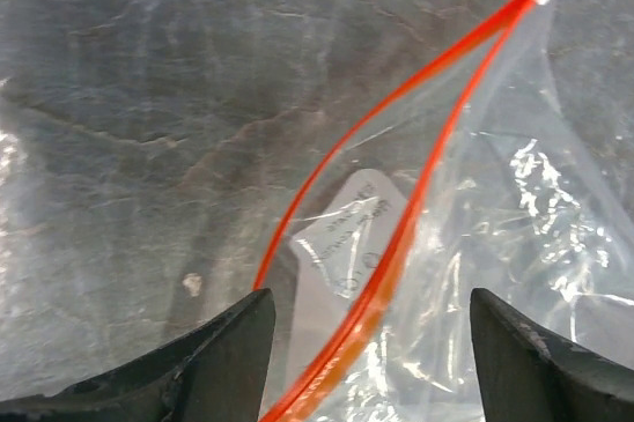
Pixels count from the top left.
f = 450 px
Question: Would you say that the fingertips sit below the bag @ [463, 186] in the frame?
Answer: yes

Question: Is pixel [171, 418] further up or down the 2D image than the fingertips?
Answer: down

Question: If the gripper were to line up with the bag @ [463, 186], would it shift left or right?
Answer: right

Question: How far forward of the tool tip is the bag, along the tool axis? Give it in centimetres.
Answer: 9.2 centimeters

